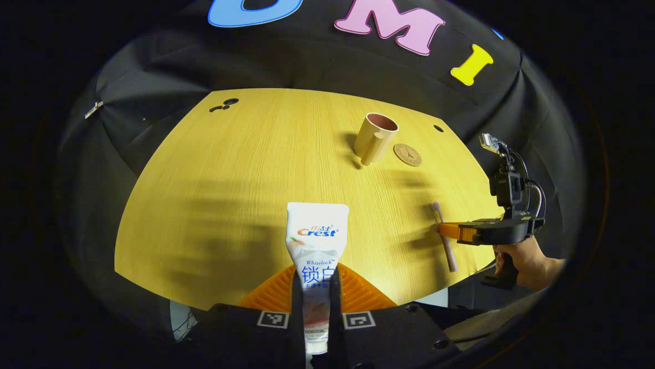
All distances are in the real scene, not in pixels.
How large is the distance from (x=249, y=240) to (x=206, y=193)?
139mm

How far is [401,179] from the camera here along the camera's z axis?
15.87 inches

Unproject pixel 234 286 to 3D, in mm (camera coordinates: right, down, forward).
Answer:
(-139, 175, 198)

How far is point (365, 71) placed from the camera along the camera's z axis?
0.501 m

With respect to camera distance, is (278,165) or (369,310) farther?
(278,165)

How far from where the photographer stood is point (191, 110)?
1.390 ft

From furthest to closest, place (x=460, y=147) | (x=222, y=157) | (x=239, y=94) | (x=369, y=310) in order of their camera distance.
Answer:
(x=460, y=147) → (x=239, y=94) → (x=222, y=157) → (x=369, y=310)

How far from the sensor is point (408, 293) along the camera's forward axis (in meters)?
0.239

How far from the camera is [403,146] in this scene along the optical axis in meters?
0.488

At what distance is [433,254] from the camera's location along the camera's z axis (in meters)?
0.296

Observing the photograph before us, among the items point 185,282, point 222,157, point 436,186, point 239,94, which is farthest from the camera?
point 239,94

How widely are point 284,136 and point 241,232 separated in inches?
10.73

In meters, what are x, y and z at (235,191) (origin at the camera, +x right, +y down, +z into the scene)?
(-0.171, 0.013, 0.297)

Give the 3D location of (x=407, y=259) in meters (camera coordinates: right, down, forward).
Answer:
(0.154, 0.159, 0.281)

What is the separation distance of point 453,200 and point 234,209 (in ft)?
1.736

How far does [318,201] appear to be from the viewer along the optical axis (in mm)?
322

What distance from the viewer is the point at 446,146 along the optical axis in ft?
1.881

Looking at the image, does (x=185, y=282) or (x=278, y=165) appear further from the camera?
(x=278, y=165)

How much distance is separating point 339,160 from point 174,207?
374 mm

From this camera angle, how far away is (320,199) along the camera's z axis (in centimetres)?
32.5

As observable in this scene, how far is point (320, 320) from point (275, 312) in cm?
6.3

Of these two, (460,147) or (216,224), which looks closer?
(216,224)

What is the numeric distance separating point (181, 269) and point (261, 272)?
146mm
